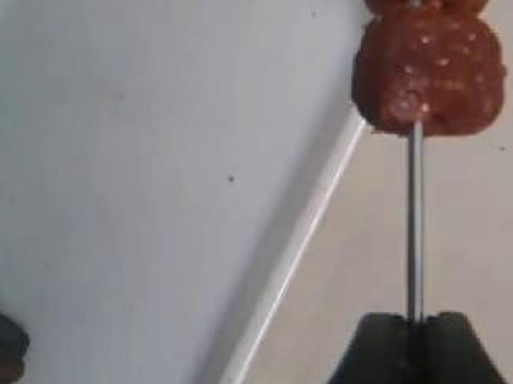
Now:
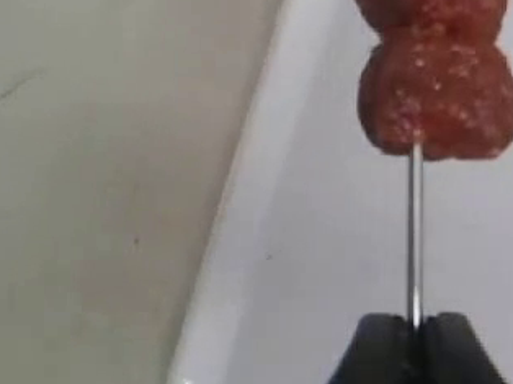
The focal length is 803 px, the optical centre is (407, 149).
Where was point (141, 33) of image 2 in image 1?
out of view
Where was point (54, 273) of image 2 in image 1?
out of view
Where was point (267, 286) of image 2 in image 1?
out of view
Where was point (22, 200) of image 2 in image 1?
out of view
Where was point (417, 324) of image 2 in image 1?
on the gripper
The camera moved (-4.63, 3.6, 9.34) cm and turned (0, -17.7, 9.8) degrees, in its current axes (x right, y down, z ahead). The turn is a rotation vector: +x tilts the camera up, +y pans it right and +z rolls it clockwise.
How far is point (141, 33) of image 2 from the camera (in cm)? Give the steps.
In image 1: out of view, so can't triangulate
Depth by eye: about 35.2 cm
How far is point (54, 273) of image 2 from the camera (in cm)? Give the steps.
In image 1: out of view, so can't triangulate
Depth by eye: about 36.0 cm
